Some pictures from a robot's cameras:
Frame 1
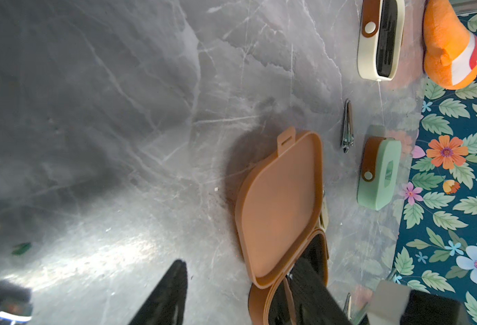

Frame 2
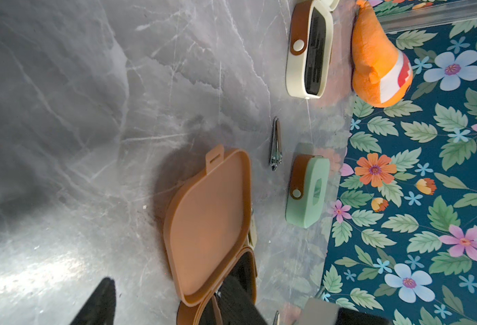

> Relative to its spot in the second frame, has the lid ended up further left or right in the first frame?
Right.
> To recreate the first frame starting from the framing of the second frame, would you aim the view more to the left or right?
Left.
